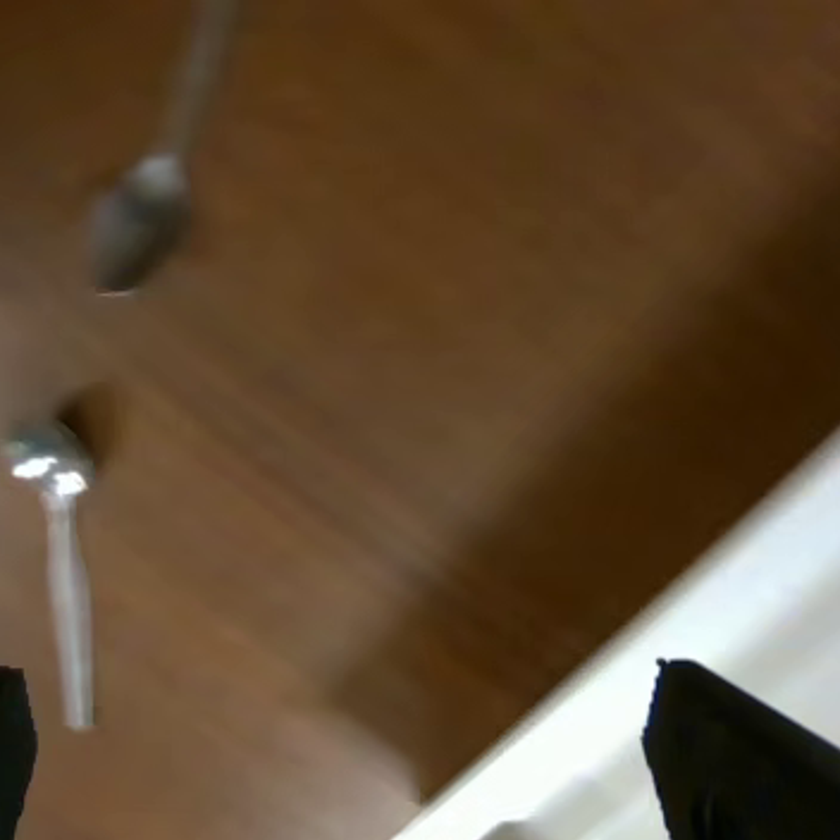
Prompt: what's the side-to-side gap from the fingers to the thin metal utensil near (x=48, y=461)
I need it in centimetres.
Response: left: 10.4

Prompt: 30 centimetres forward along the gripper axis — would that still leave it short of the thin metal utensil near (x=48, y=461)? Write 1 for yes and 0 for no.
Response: 0

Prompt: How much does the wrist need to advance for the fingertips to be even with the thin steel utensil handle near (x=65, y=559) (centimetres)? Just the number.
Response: 17.1

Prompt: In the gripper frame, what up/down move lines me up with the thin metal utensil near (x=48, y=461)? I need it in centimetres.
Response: down: 5.6

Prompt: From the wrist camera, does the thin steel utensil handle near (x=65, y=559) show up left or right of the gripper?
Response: left

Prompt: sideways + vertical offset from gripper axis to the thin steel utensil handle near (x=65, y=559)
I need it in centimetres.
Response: left: 10.6, down: 10.1

